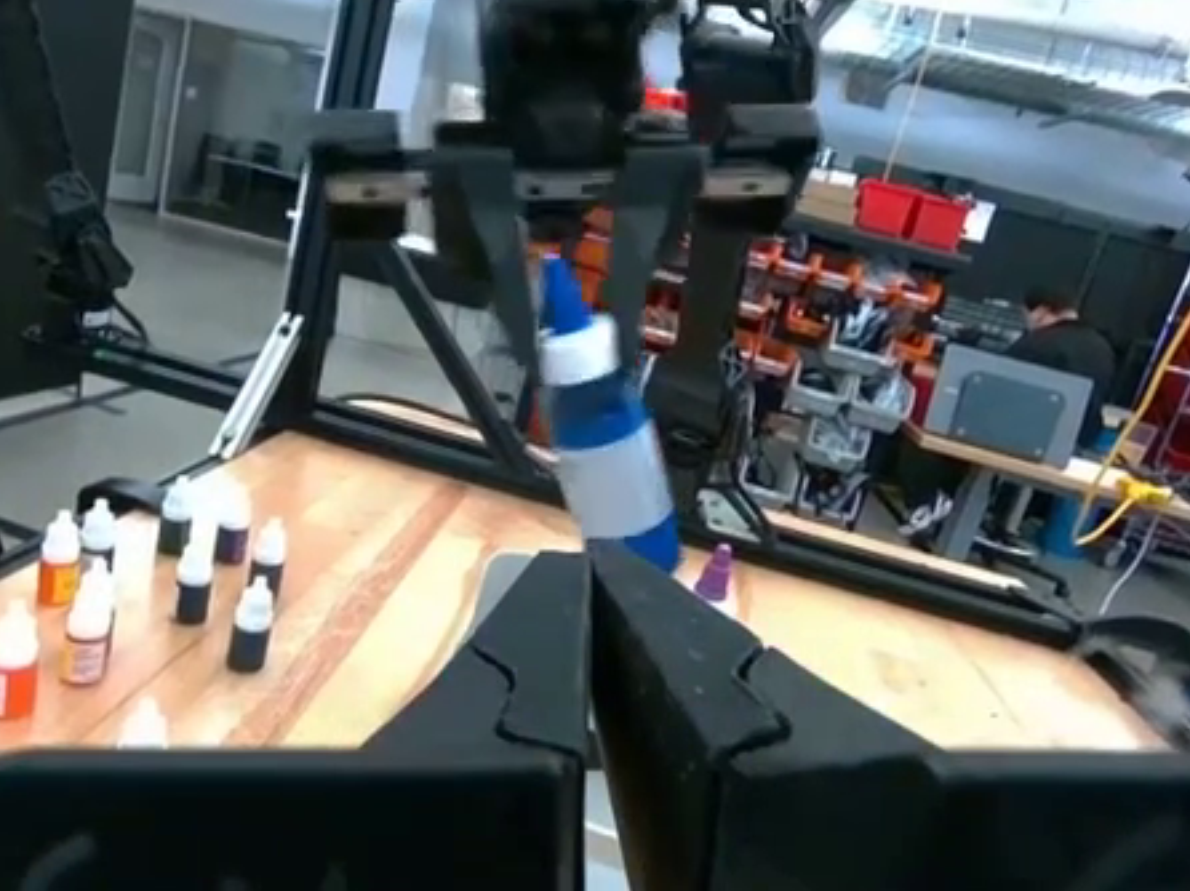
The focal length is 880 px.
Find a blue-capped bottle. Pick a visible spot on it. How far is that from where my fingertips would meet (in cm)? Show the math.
Where the fingertips would meet: at (586, 569), depth ≈ 10.9 cm
Blue-capped bottle: at (612, 473), depth ≈ 28.9 cm
Forward = object depth − fingertip depth = 28.9 − 10.9 = 18.0 cm
Right of the fingertips ≈ 2.6 cm
Down from the fingertips ≈ -0.1 cm
Distance = √(forward² + right² + down²) = √(18.0² + 2.6² + (-0.1)²) = 18.2 cm
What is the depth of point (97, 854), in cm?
3.8
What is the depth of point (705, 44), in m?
0.591
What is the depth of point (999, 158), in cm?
379.1
